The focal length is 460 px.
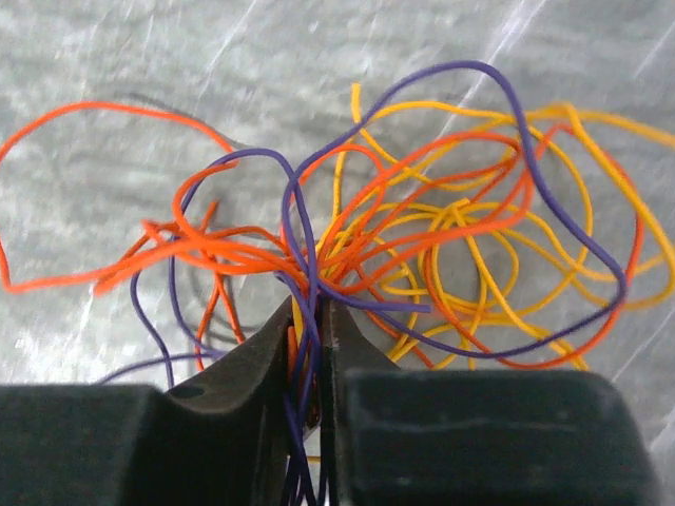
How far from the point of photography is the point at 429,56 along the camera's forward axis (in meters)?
0.15

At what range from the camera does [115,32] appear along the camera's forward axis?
14.9cm

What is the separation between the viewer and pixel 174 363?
6.29 inches

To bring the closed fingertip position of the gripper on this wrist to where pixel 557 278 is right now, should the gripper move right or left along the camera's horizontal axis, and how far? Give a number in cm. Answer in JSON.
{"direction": "right", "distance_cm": 8.0}

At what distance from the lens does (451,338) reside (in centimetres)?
15.5

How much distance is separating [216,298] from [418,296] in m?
0.07

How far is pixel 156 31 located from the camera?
14.9cm

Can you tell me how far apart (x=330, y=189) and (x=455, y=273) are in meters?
0.05

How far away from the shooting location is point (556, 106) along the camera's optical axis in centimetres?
14.6

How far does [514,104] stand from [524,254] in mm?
49

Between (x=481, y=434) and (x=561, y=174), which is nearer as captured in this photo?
(x=481, y=434)

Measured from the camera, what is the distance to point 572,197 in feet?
0.49

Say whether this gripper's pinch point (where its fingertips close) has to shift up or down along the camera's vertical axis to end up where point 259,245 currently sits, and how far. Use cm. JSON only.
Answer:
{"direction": "up", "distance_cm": 2.1}

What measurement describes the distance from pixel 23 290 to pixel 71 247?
0.94 inches

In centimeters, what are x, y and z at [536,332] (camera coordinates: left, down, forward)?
(-6.6, 2.6, 15.2)

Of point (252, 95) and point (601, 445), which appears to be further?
point (252, 95)

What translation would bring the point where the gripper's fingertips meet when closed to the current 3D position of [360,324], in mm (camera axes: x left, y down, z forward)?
(-15, 6, 6)

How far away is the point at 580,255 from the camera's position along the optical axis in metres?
0.15

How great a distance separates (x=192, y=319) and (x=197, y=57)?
0.289 feet

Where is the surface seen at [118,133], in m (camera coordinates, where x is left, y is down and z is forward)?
(0.074, -0.040, 0.153)

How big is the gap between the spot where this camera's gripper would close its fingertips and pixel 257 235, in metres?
0.03

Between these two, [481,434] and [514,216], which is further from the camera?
[514,216]

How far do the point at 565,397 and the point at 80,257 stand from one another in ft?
0.54

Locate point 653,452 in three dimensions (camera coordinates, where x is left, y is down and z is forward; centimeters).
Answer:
(-10.8, 6.8, 15.6)

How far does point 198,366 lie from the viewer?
16.0 cm
